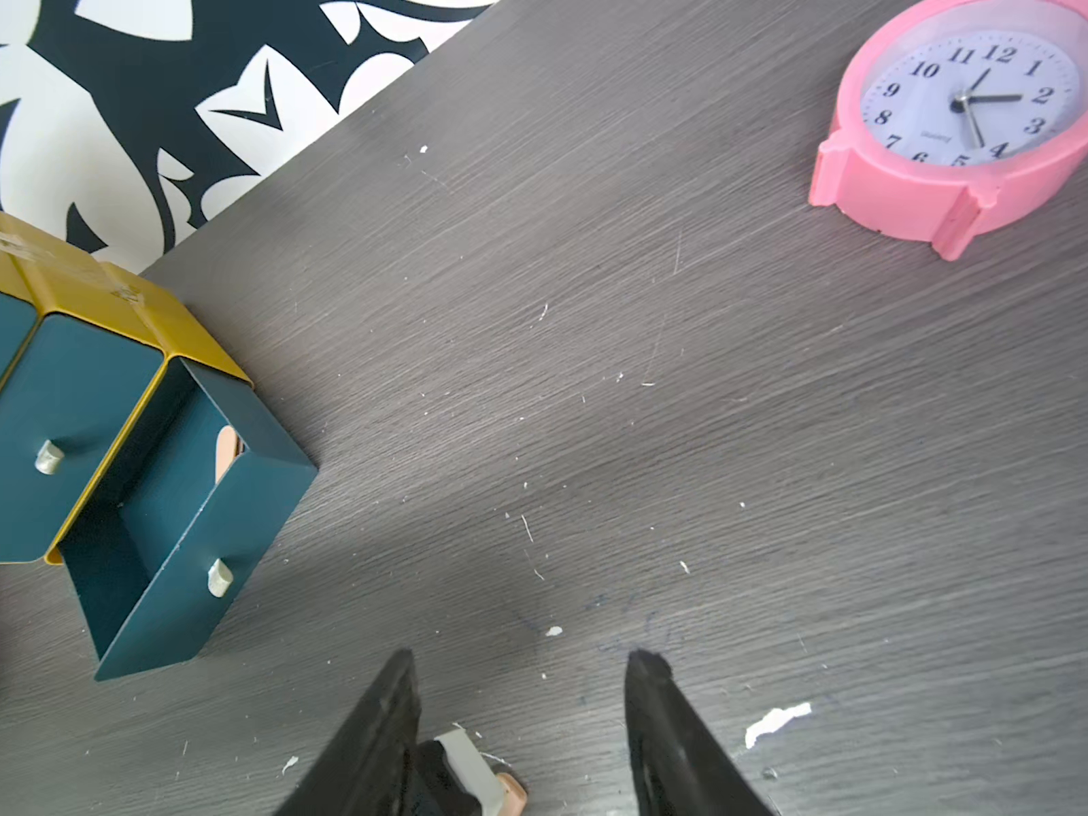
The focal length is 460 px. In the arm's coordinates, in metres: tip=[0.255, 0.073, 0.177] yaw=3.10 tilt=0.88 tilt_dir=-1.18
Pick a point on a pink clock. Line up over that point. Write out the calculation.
Pink clock: pixel (984, 92)
Going straight down, the gripper lands at: (681, 610)
Gap right in the picture: about 0.156 m
Gap up in the picture: about 0.211 m
Picture right, in the arm's axes = (cos(yaw), sin(yaw)) = (cos(3.10), sin(3.10)) = (-0.999, 0.042)
Picture up, in the arm's axes = (-sin(yaw), cos(yaw)) = (-0.042, -0.999)
Move = gap right * picture right + gap up * picture up = 0.156 * (-0.999, 0.042) + 0.211 * (-0.042, -0.999) = (-0.165, -0.204) m
Goal = tip + move = (0.255, 0.073) + (-0.165, -0.204) = (0.090, -0.131) m
Distance to move = sqrt((-0.165)^2 + (-0.204)^2) = 0.262 m
Already lined up (within 0.02 m)? 0.262 >= 0.02, so no
